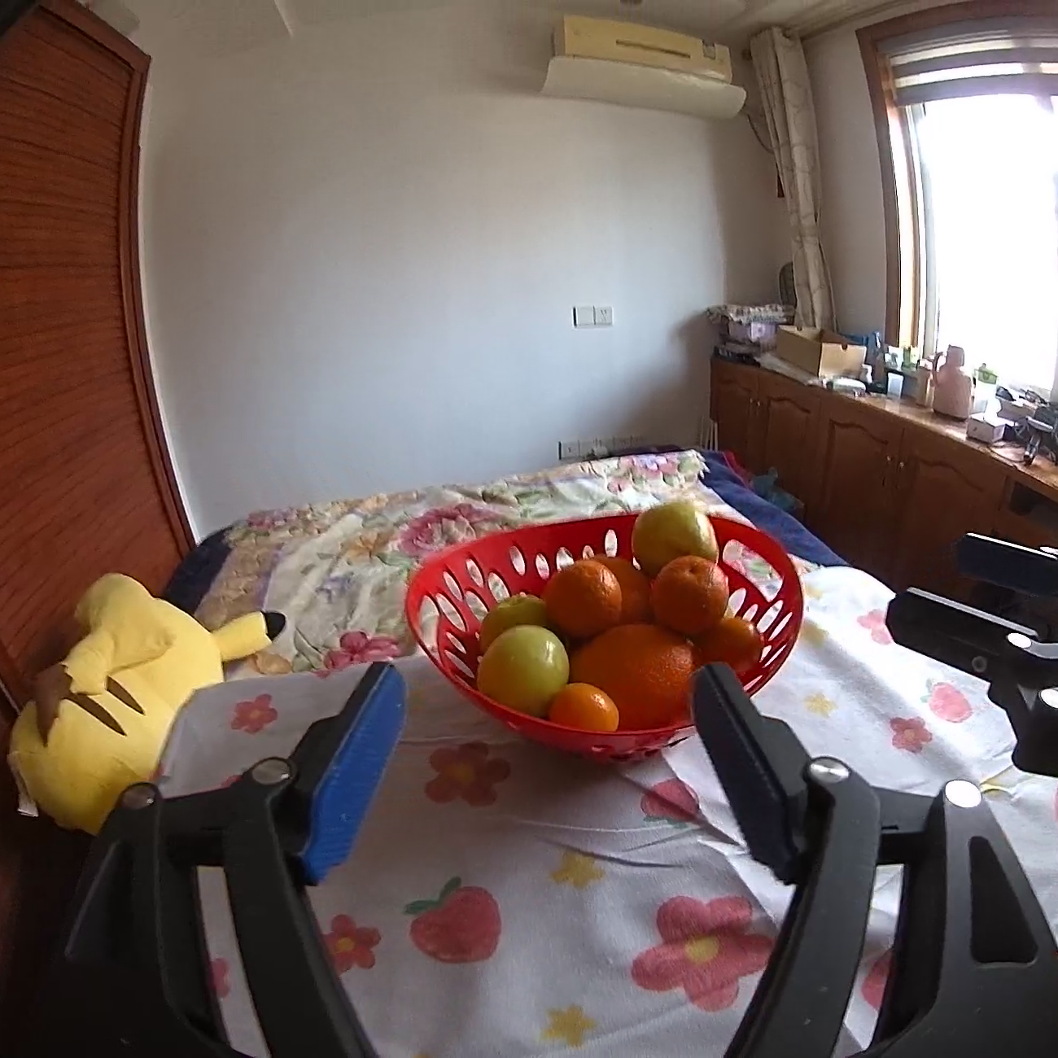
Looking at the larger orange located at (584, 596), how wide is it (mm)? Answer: In reality, the larger orange located at (584, 596) is 46 mm wide.
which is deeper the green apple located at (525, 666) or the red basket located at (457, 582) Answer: Given the green apple located at (525, 666) and the red basket located at (457, 582), the farther one from the lens is the red basket.
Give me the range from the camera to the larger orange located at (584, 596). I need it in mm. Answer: The distance between the lens and the larger orange located at (584, 596) is 288 mm.
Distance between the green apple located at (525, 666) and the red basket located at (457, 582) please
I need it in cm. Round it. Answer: The vector from the green apple located at (525, 666) to the red basket located at (457, 582) has a length of 11 cm.
